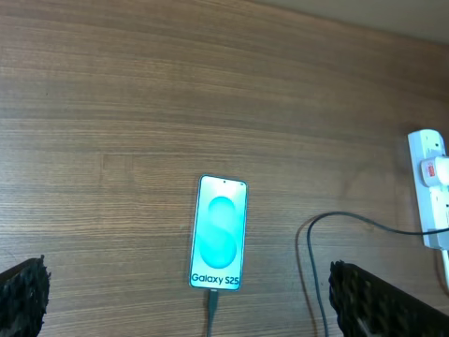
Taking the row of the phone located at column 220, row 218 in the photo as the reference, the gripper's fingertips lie below it.
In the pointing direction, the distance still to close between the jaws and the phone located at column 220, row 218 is 10.5 inches.
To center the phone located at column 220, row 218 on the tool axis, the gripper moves 1.3 inches right and 6.5 inches down.
